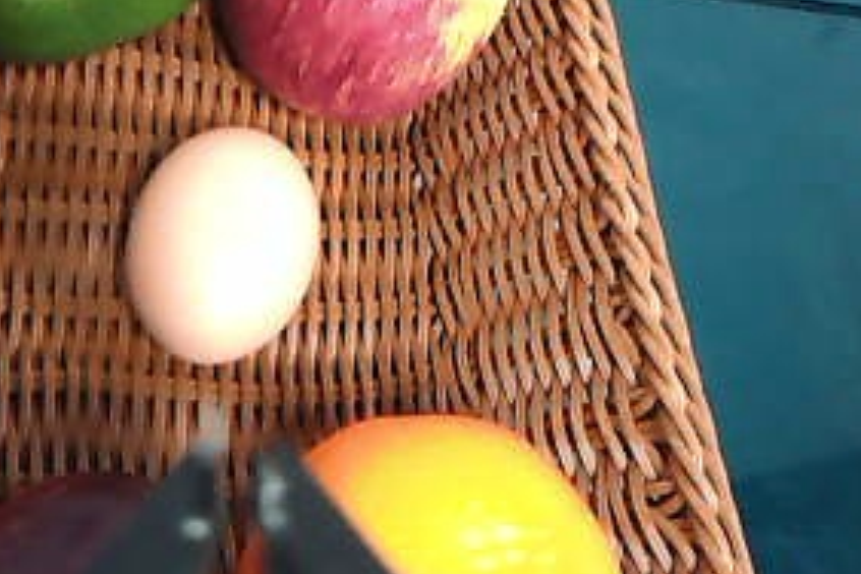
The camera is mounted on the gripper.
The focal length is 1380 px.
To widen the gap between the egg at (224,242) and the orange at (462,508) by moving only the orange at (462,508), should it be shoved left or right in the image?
right
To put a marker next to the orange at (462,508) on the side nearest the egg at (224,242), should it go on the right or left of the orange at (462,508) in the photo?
left
